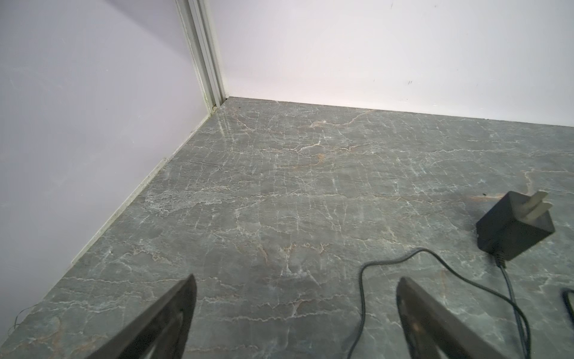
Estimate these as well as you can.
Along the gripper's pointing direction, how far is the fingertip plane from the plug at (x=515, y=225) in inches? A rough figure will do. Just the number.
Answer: 3
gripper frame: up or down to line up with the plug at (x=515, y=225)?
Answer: down
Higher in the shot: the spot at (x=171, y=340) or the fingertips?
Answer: the fingertips
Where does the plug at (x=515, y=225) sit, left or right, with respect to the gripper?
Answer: right
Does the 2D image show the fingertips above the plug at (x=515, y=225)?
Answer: no
